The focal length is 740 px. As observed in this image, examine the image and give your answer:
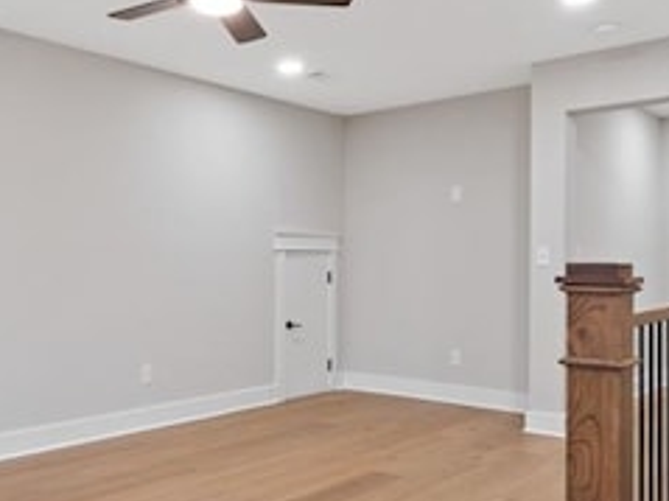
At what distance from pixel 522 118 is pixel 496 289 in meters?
1.36

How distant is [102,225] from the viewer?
15.7ft

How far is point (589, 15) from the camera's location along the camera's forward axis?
4.42m

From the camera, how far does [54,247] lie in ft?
14.7

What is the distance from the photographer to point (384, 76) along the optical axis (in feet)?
18.5

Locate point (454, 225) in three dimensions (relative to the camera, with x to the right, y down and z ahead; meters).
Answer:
(0.96, -0.21, 6.40)

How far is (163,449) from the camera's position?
14.7 ft

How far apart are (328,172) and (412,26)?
96.5 inches

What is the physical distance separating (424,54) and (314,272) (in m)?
2.31

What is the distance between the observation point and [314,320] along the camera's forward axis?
21.8 feet

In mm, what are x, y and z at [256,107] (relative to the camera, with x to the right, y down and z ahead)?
(-681, -1167, 6032)

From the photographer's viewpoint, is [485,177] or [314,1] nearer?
[314,1]

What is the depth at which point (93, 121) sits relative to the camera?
4740 millimetres

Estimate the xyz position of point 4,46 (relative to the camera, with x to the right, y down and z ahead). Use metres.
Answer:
(-2.01, -1.23, 4.24)

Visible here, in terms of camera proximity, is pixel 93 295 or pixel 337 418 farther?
pixel 337 418

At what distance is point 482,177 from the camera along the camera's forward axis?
625 centimetres

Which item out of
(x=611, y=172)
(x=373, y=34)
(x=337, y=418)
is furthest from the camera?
(x=611, y=172)

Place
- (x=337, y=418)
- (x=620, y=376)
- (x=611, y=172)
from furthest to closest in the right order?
(x=611, y=172) → (x=337, y=418) → (x=620, y=376)

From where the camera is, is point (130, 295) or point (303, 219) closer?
point (130, 295)

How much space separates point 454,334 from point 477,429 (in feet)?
3.80

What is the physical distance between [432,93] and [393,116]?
24.9 inches

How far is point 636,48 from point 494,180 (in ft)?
4.89

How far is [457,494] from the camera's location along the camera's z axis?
3.82 metres
